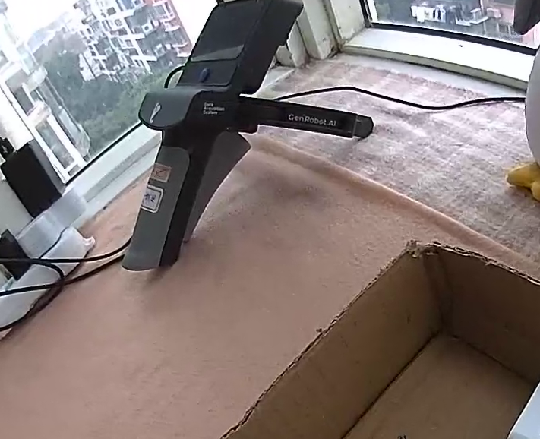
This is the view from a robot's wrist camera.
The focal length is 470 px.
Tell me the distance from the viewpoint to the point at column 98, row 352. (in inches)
The camera is 13.1 inches from the point at column 98, row 352.
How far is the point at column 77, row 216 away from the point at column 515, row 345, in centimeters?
Around 41.0 centimeters, point to point.
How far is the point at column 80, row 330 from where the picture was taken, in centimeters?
Depth: 36.4 centimeters.
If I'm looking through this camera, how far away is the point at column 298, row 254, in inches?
I'd say 12.3 inches.
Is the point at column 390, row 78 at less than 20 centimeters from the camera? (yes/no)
no
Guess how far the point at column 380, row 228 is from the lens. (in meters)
Somewhere near 0.299 meters.
